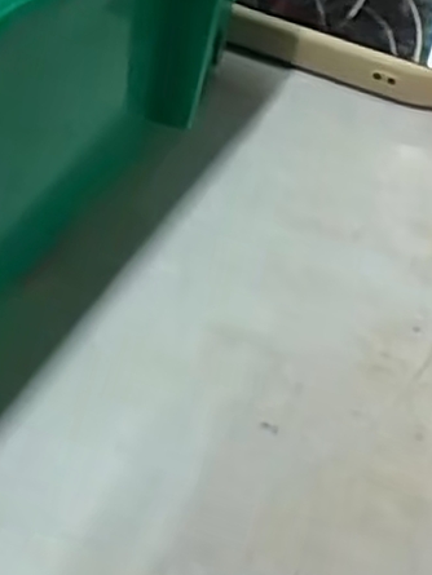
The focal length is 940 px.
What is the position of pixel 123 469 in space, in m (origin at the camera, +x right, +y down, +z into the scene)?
(-0.016, 0.032, 0.166)

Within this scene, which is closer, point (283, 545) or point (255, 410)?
point (283, 545)

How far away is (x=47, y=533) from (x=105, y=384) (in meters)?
0.03

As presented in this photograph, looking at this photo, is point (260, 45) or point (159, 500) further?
point (260, 45)

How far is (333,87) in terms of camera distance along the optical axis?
0.911 ft

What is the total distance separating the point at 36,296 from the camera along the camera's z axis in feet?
0.65

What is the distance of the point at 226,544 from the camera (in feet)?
0.52

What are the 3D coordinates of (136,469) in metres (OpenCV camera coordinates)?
(-0.014, 0.032, 0.167)

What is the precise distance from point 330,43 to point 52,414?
15.3cm

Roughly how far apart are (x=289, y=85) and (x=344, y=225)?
6.5cm

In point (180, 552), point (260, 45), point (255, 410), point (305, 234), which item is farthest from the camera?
point (260, 45)

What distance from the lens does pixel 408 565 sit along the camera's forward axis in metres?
0.16

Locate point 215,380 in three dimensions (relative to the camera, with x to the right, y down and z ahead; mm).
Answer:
(0, 18, 185)

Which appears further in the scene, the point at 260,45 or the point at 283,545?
the point at 260,45

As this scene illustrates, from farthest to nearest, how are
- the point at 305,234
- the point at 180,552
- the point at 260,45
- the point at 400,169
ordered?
the point at 260,45
the point at 400,169
the point at 305,234
the point at 180,552

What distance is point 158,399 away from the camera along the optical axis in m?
0.18

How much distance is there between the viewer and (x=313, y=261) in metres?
0.21

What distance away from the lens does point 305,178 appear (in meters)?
0.24

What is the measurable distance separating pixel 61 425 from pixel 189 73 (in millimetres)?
95

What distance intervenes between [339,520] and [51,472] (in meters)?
0.05

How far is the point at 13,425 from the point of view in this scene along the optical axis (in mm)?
170

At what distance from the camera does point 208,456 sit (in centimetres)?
17.1

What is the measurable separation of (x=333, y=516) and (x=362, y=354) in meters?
0.04
